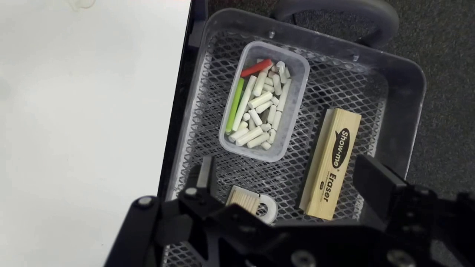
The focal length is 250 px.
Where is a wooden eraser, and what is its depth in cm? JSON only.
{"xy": [332, 167], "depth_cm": 34.4}
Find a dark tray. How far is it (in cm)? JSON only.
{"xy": [402, 118], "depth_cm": 35.0}
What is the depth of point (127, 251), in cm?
7.9
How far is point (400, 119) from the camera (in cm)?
35.4
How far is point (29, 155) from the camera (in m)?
0.26
